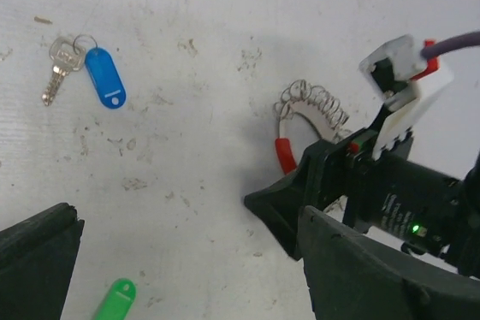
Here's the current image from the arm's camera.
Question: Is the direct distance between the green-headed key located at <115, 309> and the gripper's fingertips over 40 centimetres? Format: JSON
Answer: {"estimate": false}

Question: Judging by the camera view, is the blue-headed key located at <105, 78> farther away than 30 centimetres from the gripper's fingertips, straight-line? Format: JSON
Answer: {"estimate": false}

